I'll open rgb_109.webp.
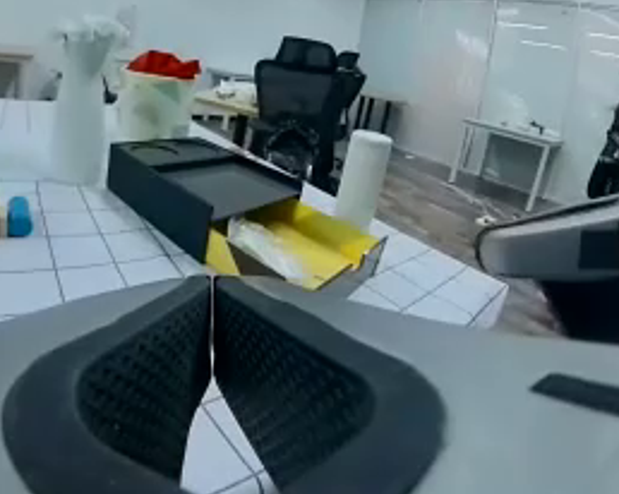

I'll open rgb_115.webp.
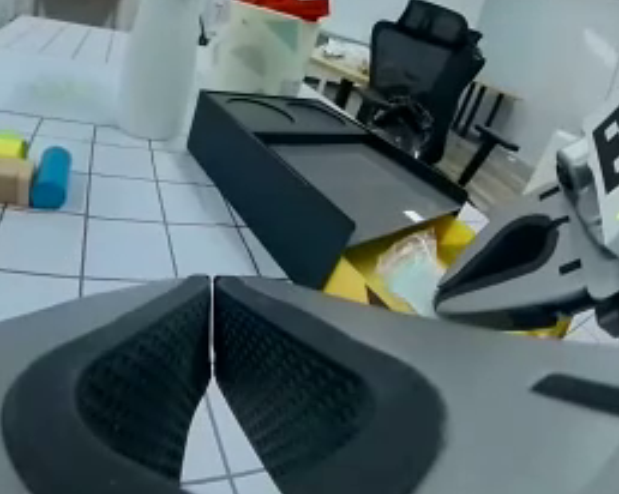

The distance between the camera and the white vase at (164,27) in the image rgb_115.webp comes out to 0.33 metres.
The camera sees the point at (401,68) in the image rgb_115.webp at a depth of 1.53 metres.
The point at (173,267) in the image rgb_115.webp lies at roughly 0.27 metres from the camera.
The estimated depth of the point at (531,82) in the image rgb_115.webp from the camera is 4.31 metres.
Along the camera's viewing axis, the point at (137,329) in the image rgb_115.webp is 0.08 metres out.
